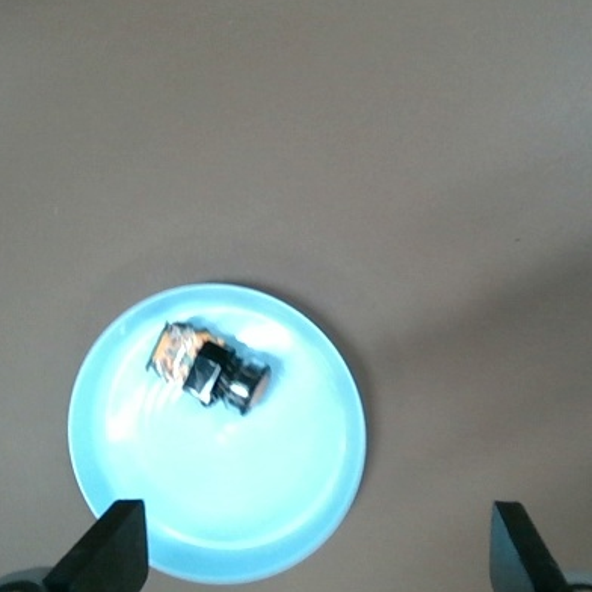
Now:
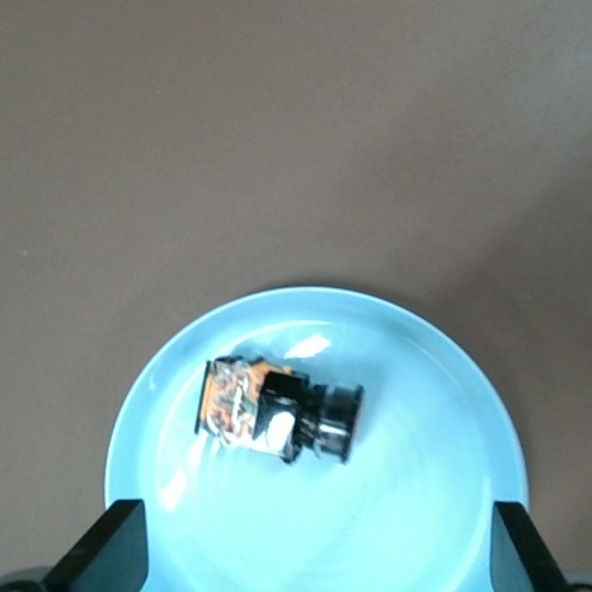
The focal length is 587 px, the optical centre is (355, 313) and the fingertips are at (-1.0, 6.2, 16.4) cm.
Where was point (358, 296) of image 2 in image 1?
[281, 304]
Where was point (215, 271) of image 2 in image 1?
[188, 259]
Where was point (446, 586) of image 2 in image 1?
[303, 513]
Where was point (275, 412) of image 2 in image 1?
[204, 369]
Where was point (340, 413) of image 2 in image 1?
[248, 379]
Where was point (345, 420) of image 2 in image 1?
[249, 385]
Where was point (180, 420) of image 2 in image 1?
[137, 359]
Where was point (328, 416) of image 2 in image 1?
[239, 379]
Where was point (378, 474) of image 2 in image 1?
[266, 429]
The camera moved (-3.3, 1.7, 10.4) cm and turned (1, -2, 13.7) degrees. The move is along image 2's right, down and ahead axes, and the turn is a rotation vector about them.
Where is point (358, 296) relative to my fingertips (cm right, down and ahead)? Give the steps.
In image 1: (281, 304)
Lens distortion: small
Without the rotation = (281, 304) rotated by (-1, 2, -13.7) degrees = (303, 329)
Disparity in x = 303 - 358 = -55 px
Pixels from centre = 303 - 355 = -52 px
Depth = (focal length · move right - pixels from centre · move ahead) / disparity = (587 · (-3.3) - (-52) · 10.4) / (-55) = (-1937.1 - (-540.8)) / (-55) = -1396.3 / (-55) = 25.4 cm
Right of the camera = (x - centre x) · depth / focal length = (358 - 355) · 25.4 / 587 = 0.1 cm
Down from the camera = (y - centre y) · depth / focal length = (296 - 313) · 25.4 / 587 = -0.7 cm
Offset = (right, down, depth) - fingertips = (0.1, -0.7, 25.4) - (-1.0, 6.2, 16.4) = (1.1, -6.9, 9.0) cm
Is that point where the fingertips would close? no
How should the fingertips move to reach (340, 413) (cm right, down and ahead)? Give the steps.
In image 1: (248, 379)
Lens distortion: small
Without the rotation = (248, 379) rotated by (-1, 2, -13.7) degrees = (288, 410)
Disparity in x = 288 - 340 = -52 px
Pixels from centre = 288 - 355 = -67 px
Depth = (focal length · move right - pixels from centre · move ahead) / disparity = (587 · (-3.3) - (-67) · 10.4) / (-52) = (-1937.1 - (-696.8)) / (-52) = -1240.3 / (-52) = 23.9 cm
Right of the camera = (x - centre x) · depth / focal length = (340 - 355) · 23.9 / 587 = -0.6 cm
Down from the camera = (y - centre y) · depth / focal length = (413 - 313) · 23.9 / 587 = 4.1 cm
Offset = (right, down, depth) - fingertips = (-0.6, 4.1, 23.9) - (-1.0, 6.2, 16.4) = (0.4, -2.1, 7.5) cm
Is that point where the fingertips would close? no
